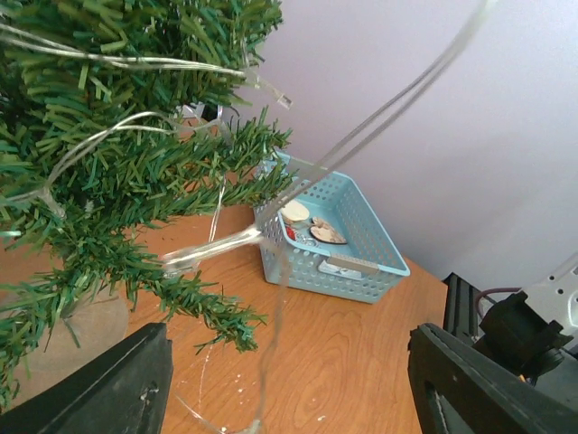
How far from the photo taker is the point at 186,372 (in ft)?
1.11

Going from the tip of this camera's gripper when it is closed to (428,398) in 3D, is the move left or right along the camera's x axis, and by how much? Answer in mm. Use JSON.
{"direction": "right", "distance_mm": 34}

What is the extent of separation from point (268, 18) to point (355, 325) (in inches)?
17.02

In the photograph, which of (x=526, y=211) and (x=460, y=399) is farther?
(x=526, y=211)

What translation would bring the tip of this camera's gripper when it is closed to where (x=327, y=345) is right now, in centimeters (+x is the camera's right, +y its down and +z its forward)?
(5.1, 12.7, 35.2)

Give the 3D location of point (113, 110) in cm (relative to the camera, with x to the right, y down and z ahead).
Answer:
(-7.5, -4.6, 15.2)

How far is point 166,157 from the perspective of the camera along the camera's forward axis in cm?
20.6

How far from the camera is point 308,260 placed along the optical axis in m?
0.47

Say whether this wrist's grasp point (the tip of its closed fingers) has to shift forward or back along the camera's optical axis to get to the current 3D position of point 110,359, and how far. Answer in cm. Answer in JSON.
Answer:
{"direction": "back", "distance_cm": 2.2}

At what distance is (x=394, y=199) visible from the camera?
805 millimetres

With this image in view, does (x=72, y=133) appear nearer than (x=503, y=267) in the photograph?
Yes

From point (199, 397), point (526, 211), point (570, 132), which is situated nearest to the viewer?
point (199, 397)

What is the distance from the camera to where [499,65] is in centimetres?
64.4

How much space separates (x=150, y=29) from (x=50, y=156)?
76 mm

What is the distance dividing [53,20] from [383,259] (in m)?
0.53

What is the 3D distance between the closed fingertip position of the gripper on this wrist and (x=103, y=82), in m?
0.12

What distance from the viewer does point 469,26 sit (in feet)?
2.14

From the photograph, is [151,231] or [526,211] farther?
[526,211]

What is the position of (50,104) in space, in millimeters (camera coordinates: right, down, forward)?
(-93, -45, 138)

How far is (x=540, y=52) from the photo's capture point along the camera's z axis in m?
0.61

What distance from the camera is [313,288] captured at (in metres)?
0.51

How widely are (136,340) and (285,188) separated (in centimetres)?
19.2

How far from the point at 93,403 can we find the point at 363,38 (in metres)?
0.82

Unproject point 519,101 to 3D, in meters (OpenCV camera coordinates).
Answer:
(0.432, -0.215, 0.646)

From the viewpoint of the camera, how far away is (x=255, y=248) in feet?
1.79

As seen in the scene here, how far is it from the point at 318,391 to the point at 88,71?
1.213ft

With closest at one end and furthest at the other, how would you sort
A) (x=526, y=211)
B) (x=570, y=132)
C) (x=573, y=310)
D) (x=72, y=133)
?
1. (x=72, y=133)
2. (x=573, y=310)
3. (x=570, y=132)
4. (x=526, y=211)
